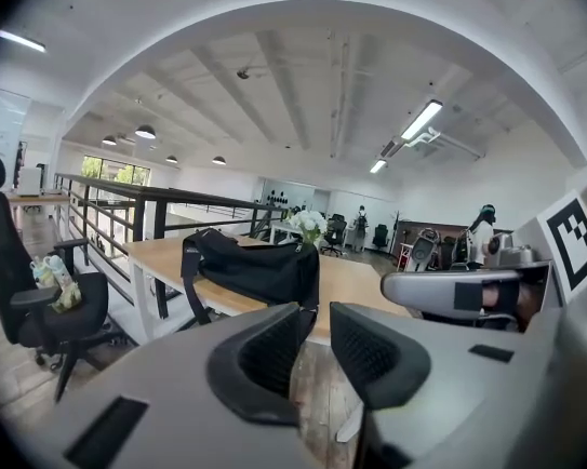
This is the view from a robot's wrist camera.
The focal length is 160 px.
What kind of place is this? An open office or workshop space
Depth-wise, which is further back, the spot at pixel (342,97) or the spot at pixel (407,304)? the spot at pixel (342,97)
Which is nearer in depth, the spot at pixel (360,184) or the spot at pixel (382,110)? the spot at pixel (382,110)
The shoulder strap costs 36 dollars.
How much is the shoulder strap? 36 dollars
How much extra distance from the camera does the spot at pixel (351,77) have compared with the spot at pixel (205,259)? roughly 1.28 meters
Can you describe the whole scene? A gripper with dark, textured fingers points toward a light wooden table holding a black bag, with white flowers behind it. An office chair with a plastic bag on its seat stands to the left, next to a dark metal railing. The large room has white walls, a white beamed ceiling and more chairs in the background, and a person is on the right.
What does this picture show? A wide-angle view from a gripper shows a black bag on a wooden table in a bright, open office-like space.
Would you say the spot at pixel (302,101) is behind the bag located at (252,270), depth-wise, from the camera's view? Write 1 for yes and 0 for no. 1
